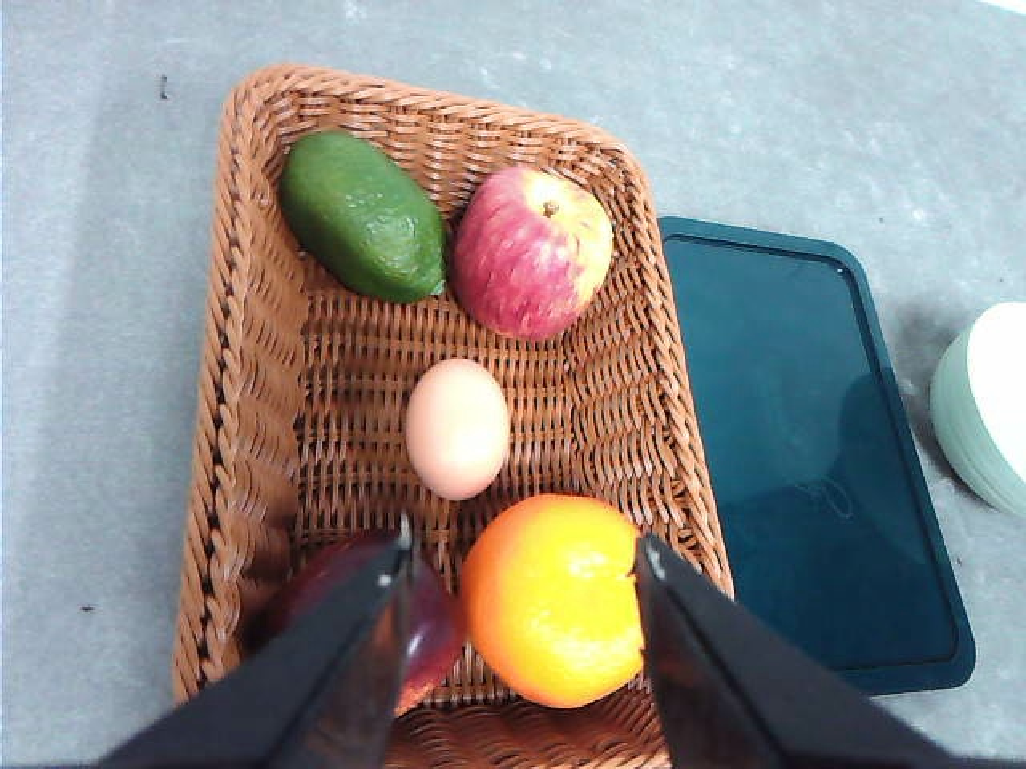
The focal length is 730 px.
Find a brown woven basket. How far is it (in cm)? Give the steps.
Position in the image: (311, 369)
Edges: (199, 388), (670, 297)
Apparent size = √((670 − 199)² + (388 − 297)²) = 480 px
Real size ≈ 20.4 cm
Depth = focal length × real size ÷ apparent size = 730 × 20.4 ÷ 480 = 31.0 cm
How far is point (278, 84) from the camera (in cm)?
31.2
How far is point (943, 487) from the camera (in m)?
0.441
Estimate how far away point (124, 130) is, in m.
0.350
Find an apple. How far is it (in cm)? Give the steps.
Position in the image: (533, 249)
Edges: (492, 329), (566, 181)
Apparent size = √((566 − 492)² + (329 − 181)²) = 165 px
Real size ≈ 7.5 cm
Depth = focal length × real size ÷ apparent size = 730 × 7.5 ÷ 165 = 33.2 cm
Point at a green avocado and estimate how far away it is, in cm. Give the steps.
Position in the image: (358, 212)
Edges: (291, 152), (442, 289)
Apparent size = √((442 − 291)² + (289 − 152)²) = 204 px
Real size ≈ 8.4 cm
Depth = focal length × real size ÷ apparent size = 730 × 8.4 ÷ 204 = 30.1 cm
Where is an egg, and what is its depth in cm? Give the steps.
Position in the image: (457, 415)
Edges: (456, 359), (456, 499)
Apparent size = 499 − 359 = 140 px
Real size ≈ 5.8 cm
Depth = focal length × real size ÷ apparent size = 730 × 5.8 ÷ 140 = 30.2 cm
